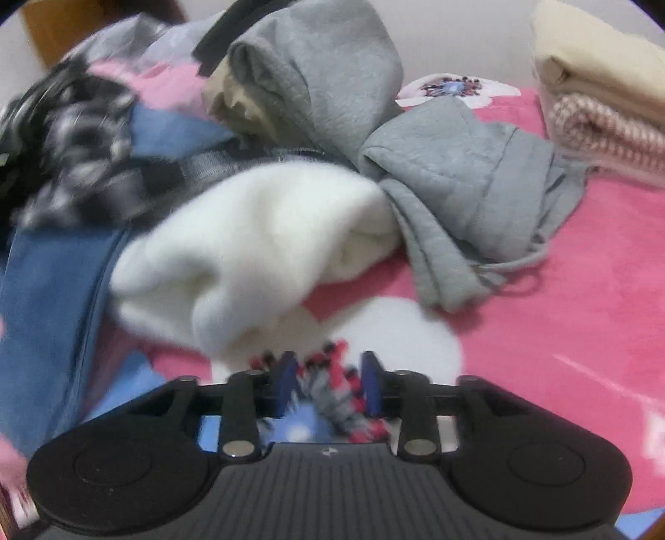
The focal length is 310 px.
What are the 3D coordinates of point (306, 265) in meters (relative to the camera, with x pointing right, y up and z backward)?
(-0.013, 0.008, -0.172)

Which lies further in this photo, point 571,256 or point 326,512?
point 571,256

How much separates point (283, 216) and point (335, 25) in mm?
214

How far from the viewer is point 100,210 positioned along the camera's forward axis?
16.7cm

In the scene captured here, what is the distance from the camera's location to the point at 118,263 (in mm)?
183

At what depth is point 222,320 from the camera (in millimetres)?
169

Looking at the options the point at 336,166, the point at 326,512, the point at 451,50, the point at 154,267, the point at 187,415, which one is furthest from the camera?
the point at 451,50

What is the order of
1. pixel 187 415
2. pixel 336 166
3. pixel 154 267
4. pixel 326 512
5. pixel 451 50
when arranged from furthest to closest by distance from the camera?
pixel 451 50, pixel 336 166, pixel 154 267, pixel 187 415, pixel 326 512

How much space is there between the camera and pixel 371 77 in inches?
9.27

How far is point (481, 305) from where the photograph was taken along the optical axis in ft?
0.62

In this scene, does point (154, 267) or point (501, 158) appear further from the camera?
point (501, 158)

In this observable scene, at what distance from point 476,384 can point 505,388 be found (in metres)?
0.09

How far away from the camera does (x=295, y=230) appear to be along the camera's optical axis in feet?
0.54

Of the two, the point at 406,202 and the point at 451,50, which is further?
the point at 451,50

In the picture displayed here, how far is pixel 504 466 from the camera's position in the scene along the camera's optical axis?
0.143 feet

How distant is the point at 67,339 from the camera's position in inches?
7.93

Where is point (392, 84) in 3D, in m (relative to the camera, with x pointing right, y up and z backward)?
(0.062, 0.191, -0.253)

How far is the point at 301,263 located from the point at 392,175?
3.36 inches

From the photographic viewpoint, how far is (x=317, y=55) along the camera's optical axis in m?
0.20

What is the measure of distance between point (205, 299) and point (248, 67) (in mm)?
173

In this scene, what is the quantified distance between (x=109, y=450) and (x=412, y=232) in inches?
7.13

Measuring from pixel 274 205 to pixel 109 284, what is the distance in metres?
0.15

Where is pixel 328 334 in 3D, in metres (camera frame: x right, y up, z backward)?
(0.000, -0.038, -0.215)
